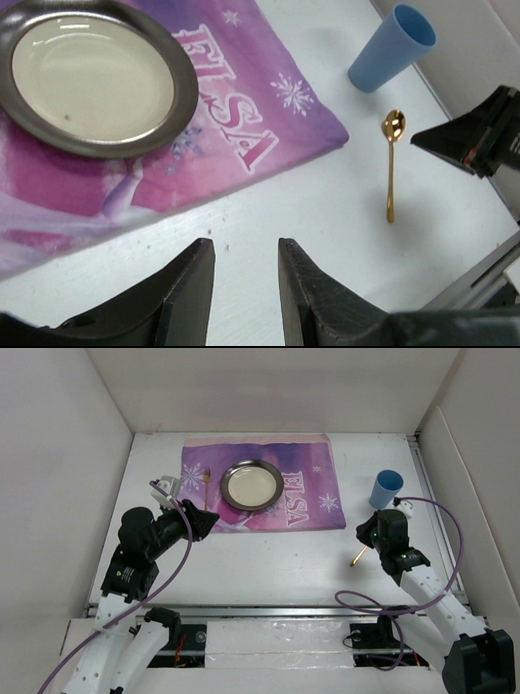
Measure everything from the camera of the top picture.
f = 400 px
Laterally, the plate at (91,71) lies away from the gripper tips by 0.185 m to the left.
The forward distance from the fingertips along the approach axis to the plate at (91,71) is 0.320 m.
